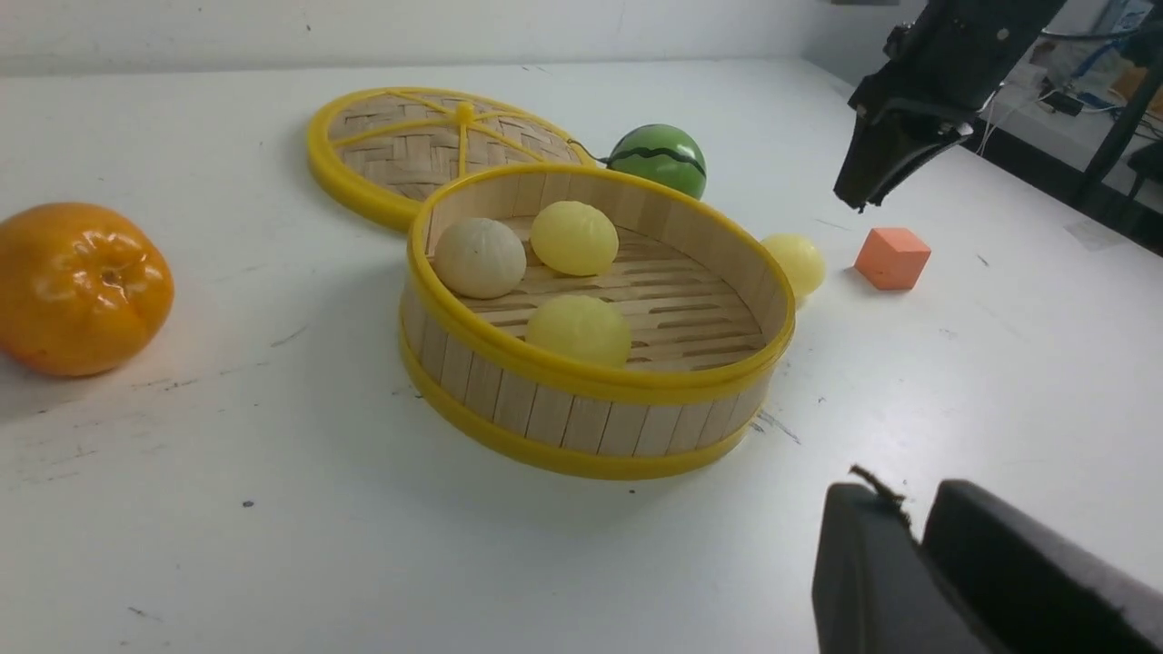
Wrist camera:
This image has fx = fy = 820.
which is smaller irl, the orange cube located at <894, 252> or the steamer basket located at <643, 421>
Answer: the orange cube
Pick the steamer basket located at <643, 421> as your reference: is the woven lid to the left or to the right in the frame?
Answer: left
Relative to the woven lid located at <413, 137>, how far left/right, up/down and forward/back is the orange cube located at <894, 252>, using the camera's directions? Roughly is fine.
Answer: 14 in to the right, 3 in down, 1 in forward
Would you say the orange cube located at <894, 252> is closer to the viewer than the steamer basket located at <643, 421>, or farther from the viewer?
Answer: farther
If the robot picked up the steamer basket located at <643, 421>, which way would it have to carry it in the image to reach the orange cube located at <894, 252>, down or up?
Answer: up
